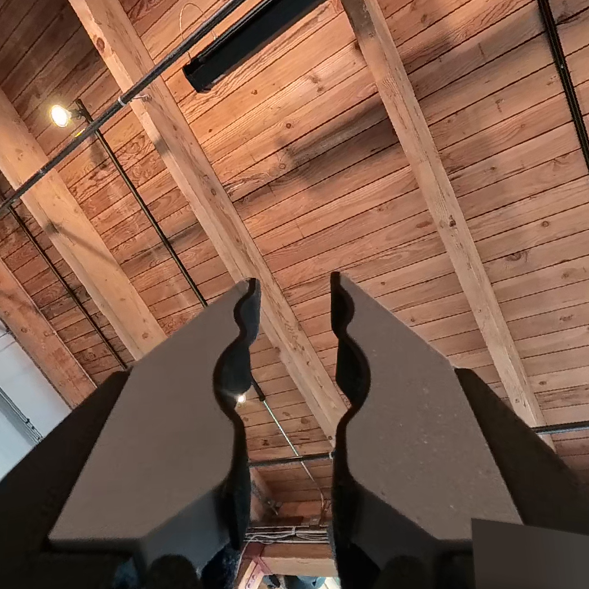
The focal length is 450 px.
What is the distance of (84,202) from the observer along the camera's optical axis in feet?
11.160

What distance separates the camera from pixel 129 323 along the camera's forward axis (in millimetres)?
3461

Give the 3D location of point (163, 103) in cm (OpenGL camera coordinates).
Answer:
(-74.3, 107.8, -266.3)

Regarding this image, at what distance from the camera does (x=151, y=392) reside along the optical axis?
89 mm

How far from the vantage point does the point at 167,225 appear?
10.485 feet

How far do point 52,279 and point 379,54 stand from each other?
3261mm

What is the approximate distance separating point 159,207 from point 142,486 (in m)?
3.270

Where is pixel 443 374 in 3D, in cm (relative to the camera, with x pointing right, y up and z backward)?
(3.1, -1.7, -9.2)

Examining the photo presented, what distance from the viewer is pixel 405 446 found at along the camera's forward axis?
2.97 inches

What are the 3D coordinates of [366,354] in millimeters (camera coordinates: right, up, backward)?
(16, -13, -98)

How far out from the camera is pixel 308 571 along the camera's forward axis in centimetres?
343.9

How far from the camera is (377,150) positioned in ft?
7.919

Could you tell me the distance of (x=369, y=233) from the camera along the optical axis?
2.634m

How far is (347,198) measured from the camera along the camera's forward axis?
2597 mm

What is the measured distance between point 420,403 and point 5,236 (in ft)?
15.107
